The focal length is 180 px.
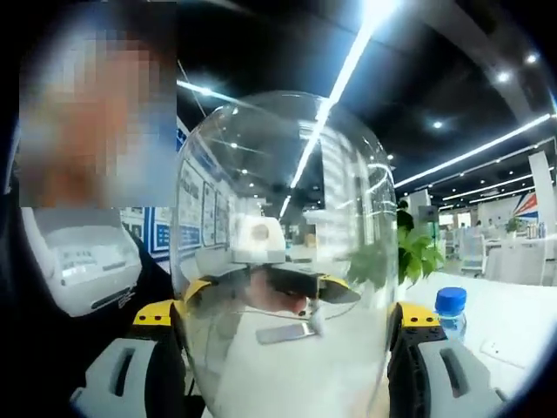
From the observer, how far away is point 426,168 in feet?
11.001

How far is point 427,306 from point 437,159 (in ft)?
13.184

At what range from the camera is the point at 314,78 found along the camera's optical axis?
5.953ft

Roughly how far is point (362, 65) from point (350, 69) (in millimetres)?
428

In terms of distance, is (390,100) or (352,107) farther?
(352,107)

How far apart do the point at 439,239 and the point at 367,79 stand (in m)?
3.672

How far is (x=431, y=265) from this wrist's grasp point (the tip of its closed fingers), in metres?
0.583

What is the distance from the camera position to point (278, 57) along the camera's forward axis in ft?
5.014

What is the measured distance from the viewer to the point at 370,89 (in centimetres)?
184.7

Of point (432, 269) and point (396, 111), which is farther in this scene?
point (396, 111)

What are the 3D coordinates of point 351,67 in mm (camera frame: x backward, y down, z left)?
(-1306, -1459, -646)

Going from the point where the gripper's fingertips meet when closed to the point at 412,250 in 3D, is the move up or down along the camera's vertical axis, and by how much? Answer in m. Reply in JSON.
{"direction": "down", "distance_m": 0.055}

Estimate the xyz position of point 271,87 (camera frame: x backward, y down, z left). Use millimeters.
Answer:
(-2021, -1688, 198)

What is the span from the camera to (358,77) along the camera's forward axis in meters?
1.691

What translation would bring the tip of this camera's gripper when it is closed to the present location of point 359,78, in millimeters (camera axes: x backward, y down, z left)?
(-1585, -1764, -918)

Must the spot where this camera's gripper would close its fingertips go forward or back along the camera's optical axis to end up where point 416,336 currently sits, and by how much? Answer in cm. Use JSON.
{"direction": "back", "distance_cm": 7.5}

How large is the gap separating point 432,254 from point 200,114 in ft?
10.156

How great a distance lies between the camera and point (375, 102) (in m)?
2.056

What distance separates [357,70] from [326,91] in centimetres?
53.4

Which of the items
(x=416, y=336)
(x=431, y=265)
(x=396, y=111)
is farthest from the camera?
(x=396, y=111)

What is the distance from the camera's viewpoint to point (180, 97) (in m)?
1.761

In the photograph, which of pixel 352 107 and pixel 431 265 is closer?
pixel 431 265

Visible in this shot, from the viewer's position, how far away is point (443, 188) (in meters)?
3.928

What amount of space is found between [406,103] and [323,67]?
1.347m

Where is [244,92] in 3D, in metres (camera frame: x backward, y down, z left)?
(-2.107, -1.693, 0.583)

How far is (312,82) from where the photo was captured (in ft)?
6.167

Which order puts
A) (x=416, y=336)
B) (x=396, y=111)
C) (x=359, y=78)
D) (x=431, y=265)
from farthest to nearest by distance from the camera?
(x=396, y=111)
(x=359, y=78)
(x=431, y=265)
(x=416, y=336)
